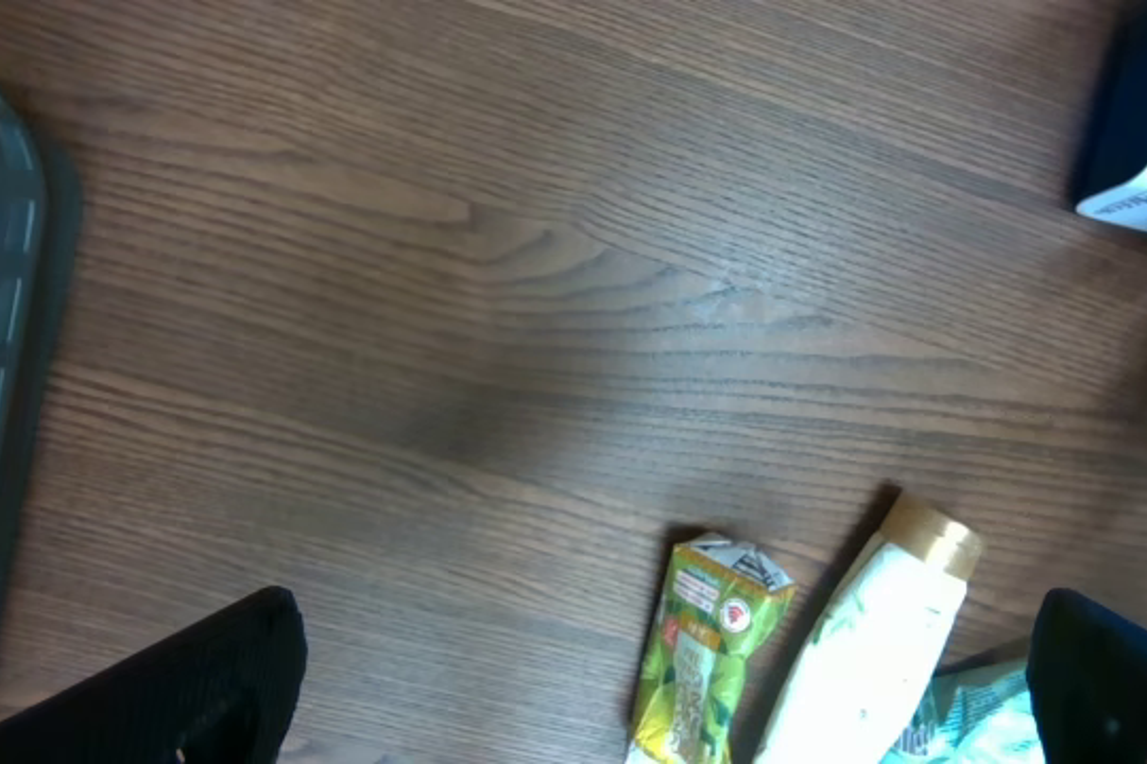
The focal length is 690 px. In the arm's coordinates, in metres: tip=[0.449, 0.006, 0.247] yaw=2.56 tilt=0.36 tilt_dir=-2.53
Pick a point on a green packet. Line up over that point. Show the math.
Green packet: at (725, 591)
Where the gripper would land: (582, 392)
Offset right in the image ≈ 0.061 m
Offset up in the image ≈ -0.084 m
Image right, in the arm's axes = (cos(yaw), sin(yaw)) = (cos(2.56), sin(2.56)) = (-0.836, 0.549)
Image up, in the arm's axes = (-sin(yaw), cos(yaw)) = (-0.549, -0.836)
Move = offset right × image right + offset up × image up = 0.061 × (-0.836, 0.549) + (-0.084) × (-0.549, -0.836) = (-0.005, 0.104) m
New position = tip + move = (0.449, 0.006) + (-0.005, 0.104) = (0.444, 0.110) m
Distance to move = √((-0.005)² + 0.104²) = 0.104 m
Lined up already (within 0.02 m)? 0.104 ≥ 0.02, so no
